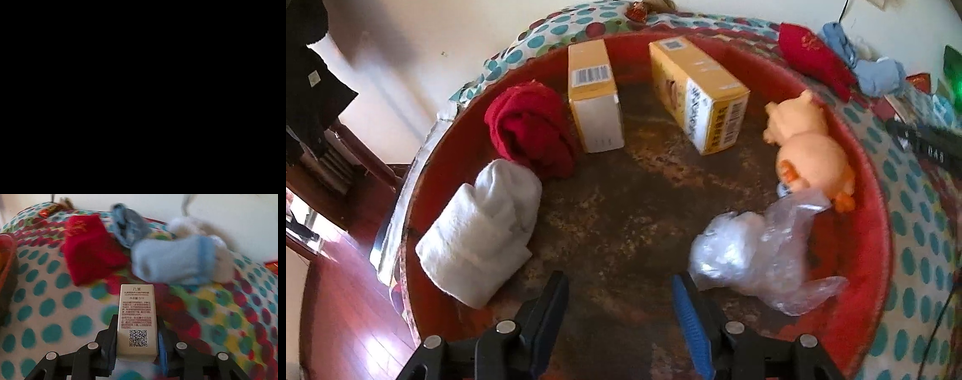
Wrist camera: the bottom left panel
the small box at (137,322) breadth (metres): 0.028
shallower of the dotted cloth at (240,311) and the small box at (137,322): small box
